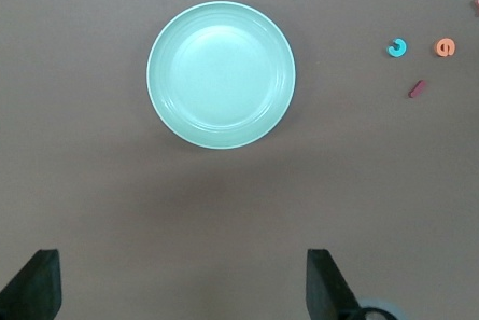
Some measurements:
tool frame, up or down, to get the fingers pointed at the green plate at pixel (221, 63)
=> Up
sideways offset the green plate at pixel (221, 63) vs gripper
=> 2.3 centimetres to the right
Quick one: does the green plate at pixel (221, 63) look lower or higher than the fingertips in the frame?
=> Higher
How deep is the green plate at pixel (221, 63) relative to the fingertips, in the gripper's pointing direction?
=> Approx. 41.7 centimetres
